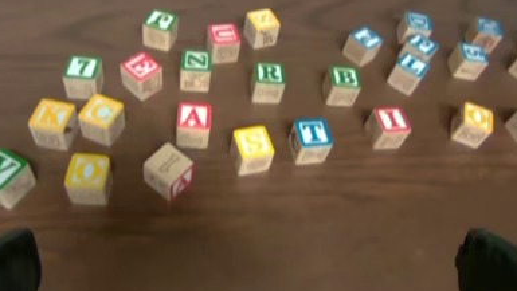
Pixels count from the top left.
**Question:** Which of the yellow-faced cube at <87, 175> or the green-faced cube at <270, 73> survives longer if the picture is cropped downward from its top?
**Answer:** the yellow-faced cube

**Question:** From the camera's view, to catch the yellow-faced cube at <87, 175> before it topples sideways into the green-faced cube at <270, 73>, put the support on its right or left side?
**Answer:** right

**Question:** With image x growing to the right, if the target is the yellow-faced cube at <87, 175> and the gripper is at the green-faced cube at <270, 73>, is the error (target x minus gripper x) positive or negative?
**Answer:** negative

